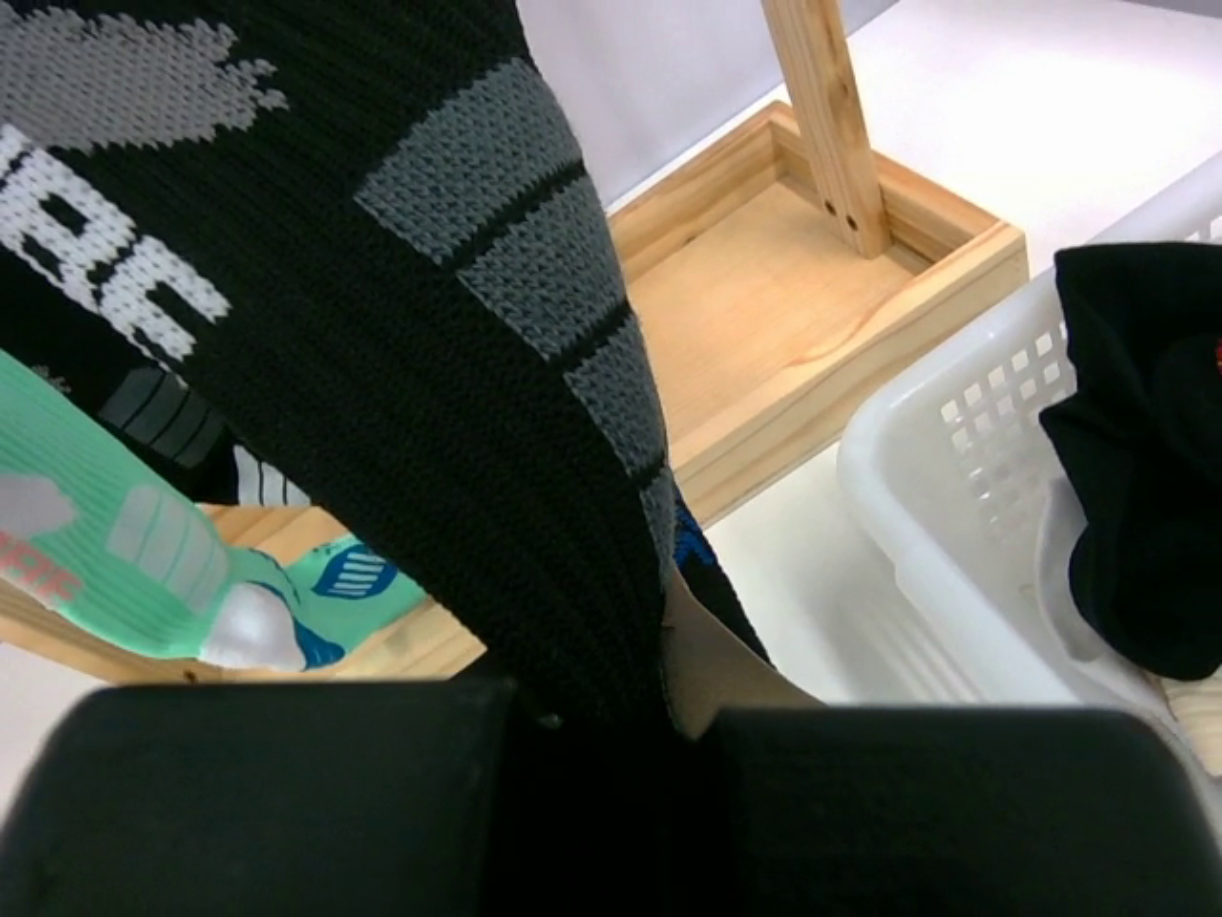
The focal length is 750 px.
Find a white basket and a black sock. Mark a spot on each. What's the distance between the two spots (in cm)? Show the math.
White basket: pixel (974, 478), depth ≈ 28.8 cm
Black sock: pixel (1146, 459), depth ≈ 23.2 cm
Gap in the image plane ≈ 2.9 cm
Depth gap = 28.8 − 23.2 = 5.6 cm
Total distance = √(gap in the image plane² + depth gap²) = √(2.9² + 5.6²) = 6.3 cm
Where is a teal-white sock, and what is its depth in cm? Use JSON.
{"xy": [134, 554], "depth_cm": 28.5}
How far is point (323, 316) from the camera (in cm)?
6.5
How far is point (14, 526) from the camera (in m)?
0.250
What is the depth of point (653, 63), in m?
0.614
